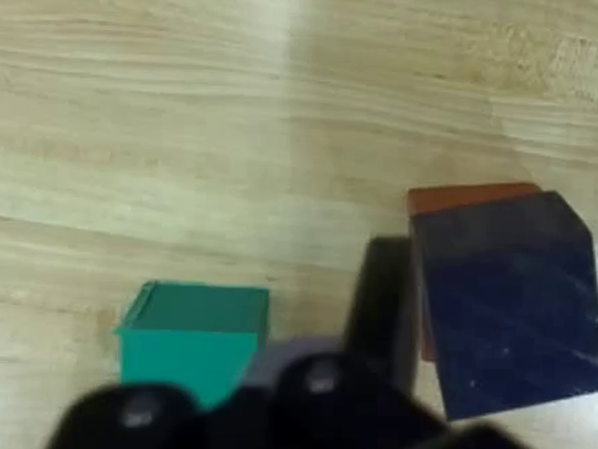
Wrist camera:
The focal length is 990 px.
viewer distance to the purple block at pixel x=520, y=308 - 28.2 cm
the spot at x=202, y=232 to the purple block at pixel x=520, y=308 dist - 14.3 cm
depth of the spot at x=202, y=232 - 38.5 cm
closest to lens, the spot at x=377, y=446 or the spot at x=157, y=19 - the spot at x=377, y=446
